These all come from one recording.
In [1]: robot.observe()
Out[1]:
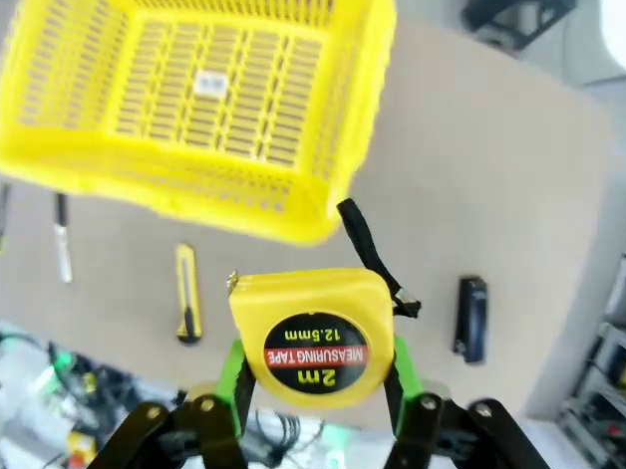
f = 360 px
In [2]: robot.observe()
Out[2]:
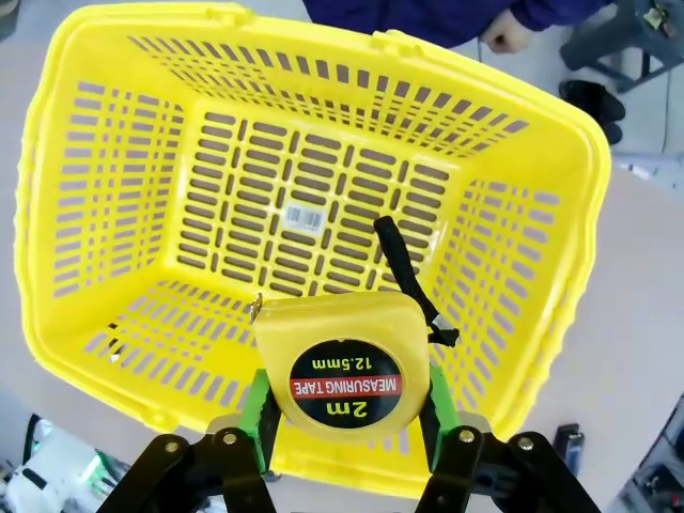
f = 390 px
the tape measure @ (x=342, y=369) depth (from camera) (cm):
12
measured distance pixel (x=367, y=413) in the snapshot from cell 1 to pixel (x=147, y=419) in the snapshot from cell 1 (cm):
46
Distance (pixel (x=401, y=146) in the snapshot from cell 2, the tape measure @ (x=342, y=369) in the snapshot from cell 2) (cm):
26
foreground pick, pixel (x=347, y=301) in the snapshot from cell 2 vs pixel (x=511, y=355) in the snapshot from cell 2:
pixel (x=347, y=301) in the snapshot from cell 2
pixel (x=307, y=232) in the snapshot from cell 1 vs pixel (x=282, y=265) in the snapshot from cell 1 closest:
pixel (x=307, y=232) in the snapshot from cell 1
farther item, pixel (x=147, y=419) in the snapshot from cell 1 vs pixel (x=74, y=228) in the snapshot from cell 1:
pixel (x=74, y=228) in the snapshot from cell 1
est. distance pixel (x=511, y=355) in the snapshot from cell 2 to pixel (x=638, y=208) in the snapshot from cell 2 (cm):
27
